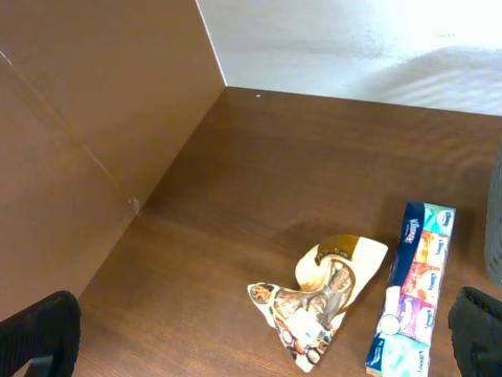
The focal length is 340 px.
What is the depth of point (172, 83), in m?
0.73
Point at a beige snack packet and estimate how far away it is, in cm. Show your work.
Position in the image: (337, 267)
Edge pixels: (276, 330), (384, 256)
Size in pixels = √((384 − 276)² + (330 − 256)²) = 131 px
Real size ≈ 19.5 cm
Depth = focal length × real size / size in pixels = 340 × 19.5 / 131 = 50.6 cm
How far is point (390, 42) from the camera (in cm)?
66.1
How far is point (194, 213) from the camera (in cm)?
68.8
